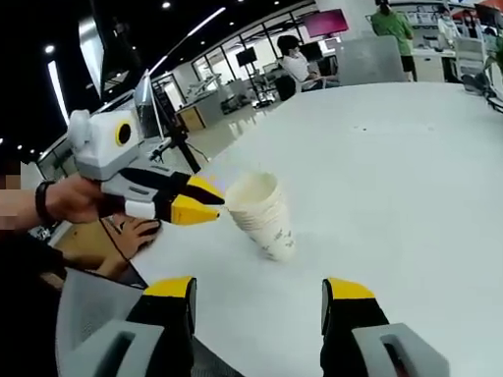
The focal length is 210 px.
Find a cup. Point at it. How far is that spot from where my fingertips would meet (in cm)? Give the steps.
Where the fingertips would meet: at (275, 264), depth ≈ 12.8 cm
Cup: at (257, 213), depth ≈ 22.7 cm
Ahead = object depth − fingertip depth = 22.7 − 12.8 = 9.9 cm
Right of the fingertips ≈ -1.1 cm
Down from the fingertips ≈ -1.8 cm
Total distance = √(ahead² + right² + down²) = √(9.9² + (-1.1)² + (-1.8)²) = 10.1 cm
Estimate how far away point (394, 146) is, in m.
0.400
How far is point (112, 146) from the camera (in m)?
0.180
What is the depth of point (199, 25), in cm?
362.7
